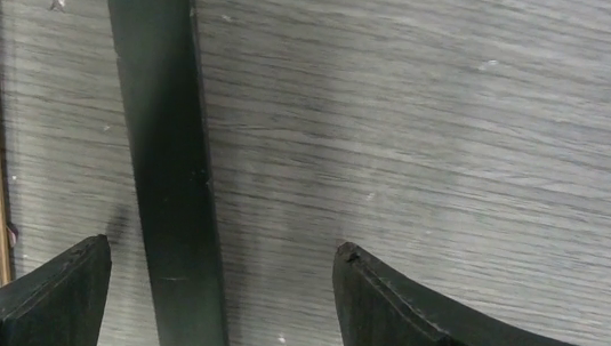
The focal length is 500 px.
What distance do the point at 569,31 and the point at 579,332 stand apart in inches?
3.84

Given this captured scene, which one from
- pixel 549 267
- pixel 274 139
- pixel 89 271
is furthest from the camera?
pixel 549 267

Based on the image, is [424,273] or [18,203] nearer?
[18,203]

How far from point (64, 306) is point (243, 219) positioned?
0.06 metres

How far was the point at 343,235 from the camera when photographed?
154 millimetres

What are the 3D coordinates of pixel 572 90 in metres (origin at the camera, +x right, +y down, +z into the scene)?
(0.073, -0.023, 0.151)

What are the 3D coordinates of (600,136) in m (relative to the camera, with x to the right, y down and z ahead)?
(0.083, -0.010, 0.156)

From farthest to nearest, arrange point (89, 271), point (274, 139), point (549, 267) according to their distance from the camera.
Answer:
1. point (549, 267)
2. point (274, 139)
3. point (89, 271)

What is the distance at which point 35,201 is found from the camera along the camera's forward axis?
13.8cm

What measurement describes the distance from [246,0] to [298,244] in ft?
0.24

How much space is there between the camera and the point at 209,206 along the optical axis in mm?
144

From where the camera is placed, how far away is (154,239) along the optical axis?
0.474 ft

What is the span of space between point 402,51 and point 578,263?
0.09 meters

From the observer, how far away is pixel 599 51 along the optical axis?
14.9 centimetres

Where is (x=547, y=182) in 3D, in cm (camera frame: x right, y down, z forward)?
(7.1, 0.3, 15.8)

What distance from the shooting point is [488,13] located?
14.1 cm

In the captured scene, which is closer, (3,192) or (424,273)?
(3,192)

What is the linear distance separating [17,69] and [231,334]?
104mm

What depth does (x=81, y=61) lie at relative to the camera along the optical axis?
0.424 feet

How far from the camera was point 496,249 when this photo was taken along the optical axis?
162 mm

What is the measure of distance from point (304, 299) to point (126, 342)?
0.200ft

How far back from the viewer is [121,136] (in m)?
0.14
